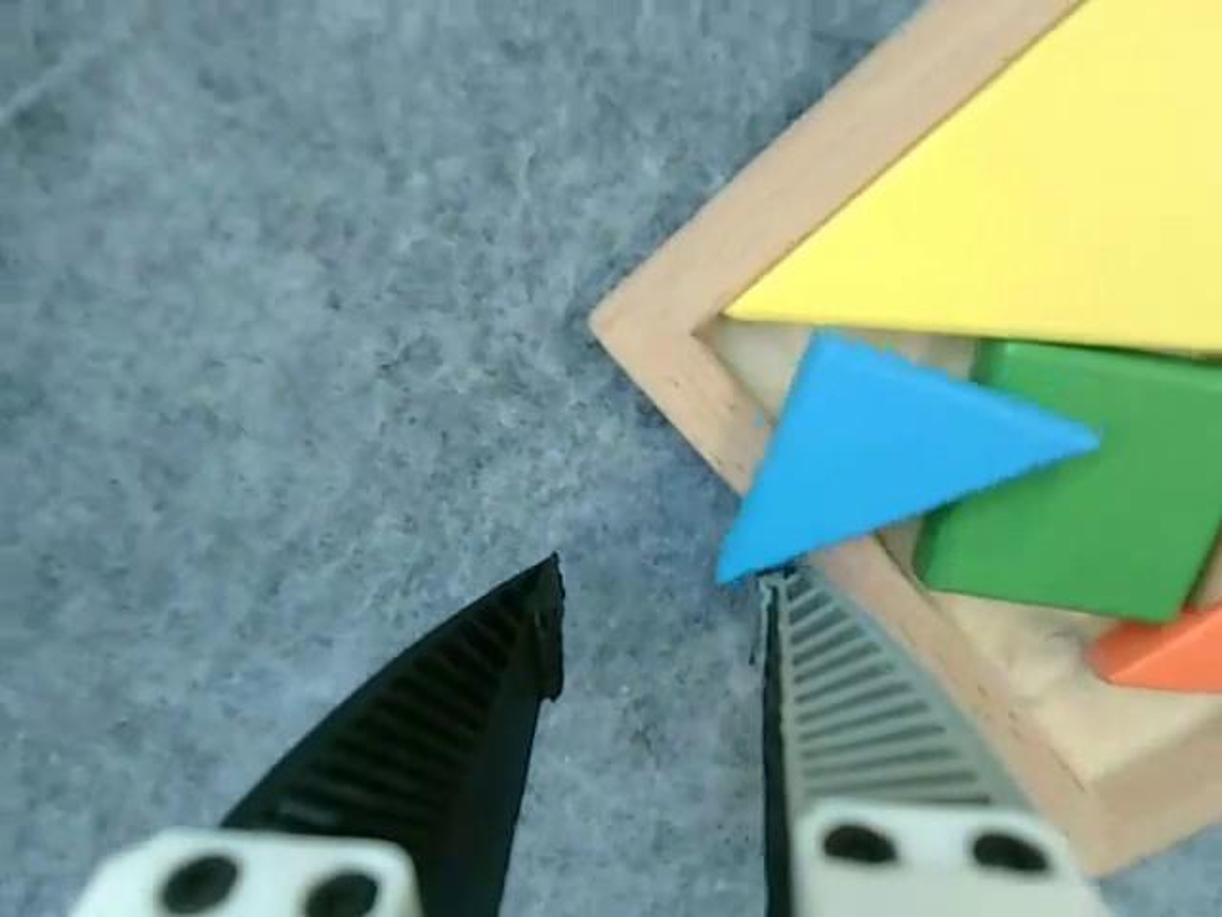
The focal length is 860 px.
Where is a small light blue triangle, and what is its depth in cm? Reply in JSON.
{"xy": [875, 451], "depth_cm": 10.2}
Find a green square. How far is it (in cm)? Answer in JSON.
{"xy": [1100, 518], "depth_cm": 11.2}
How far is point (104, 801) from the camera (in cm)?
15.4
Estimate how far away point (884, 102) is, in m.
0.10
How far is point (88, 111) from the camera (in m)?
0.11
